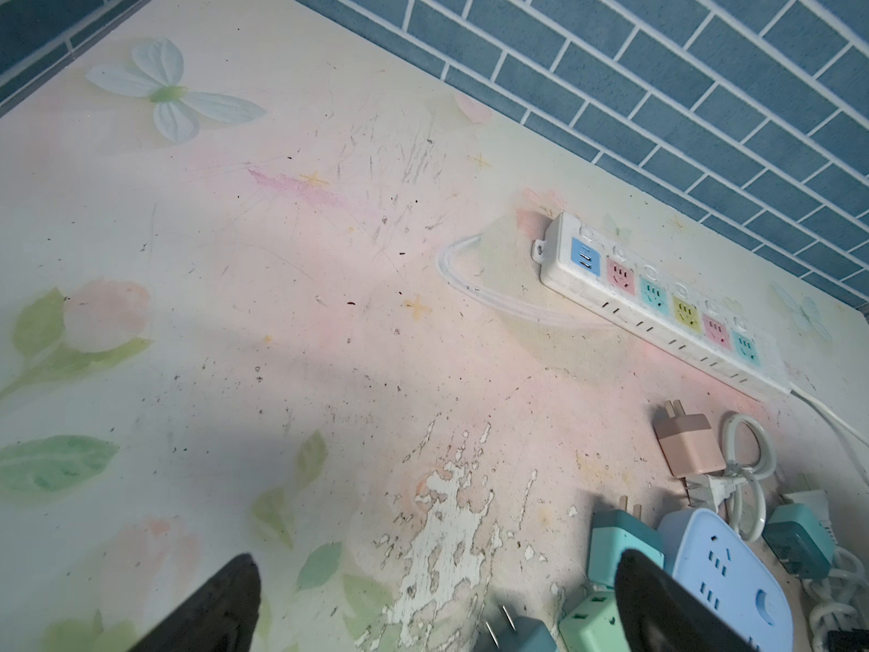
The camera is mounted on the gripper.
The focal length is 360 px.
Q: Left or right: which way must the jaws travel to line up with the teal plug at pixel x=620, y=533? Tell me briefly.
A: The teal plug at pixel x=620, y=533? right.
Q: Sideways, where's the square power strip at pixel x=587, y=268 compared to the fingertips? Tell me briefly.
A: Just about 0.14 meters to the right.
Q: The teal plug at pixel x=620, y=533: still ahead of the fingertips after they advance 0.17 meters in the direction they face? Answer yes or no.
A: no
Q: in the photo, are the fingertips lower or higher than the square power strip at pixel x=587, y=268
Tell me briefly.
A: The fingertips are lower in the photo.
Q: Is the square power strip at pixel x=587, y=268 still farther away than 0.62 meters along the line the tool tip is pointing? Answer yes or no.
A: no
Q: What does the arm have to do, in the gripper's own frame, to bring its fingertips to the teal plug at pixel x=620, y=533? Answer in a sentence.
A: Go 0.12 meters to the right, 0.12 meters down and 0.10 meters forward.
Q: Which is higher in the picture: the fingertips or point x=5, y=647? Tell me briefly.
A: In the picture, the fingertips appear higher than point x=5, y=647.
